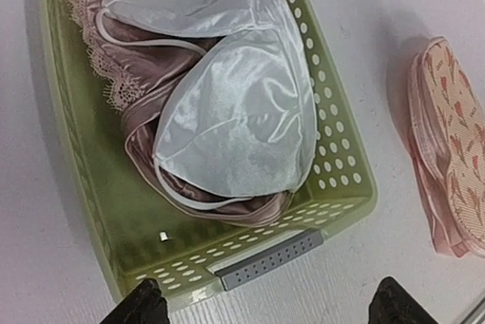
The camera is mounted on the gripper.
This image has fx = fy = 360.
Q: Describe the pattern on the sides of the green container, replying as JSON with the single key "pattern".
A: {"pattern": "rows of small oval holes"}
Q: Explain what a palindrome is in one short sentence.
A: A palindrome is a word or phrase that reads the same forwards and backwards.
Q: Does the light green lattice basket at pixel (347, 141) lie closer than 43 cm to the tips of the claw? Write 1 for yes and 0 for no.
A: 1
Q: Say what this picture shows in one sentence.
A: A green plastic basket holding shiny white and dusty pink garments sits on a pale surface, with a folded pink patterned item to its right.
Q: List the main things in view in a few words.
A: green basket, white and pinkish satin garments, folded pink patterned fabric, dark gripper tips
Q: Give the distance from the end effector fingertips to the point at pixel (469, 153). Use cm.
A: 44.8
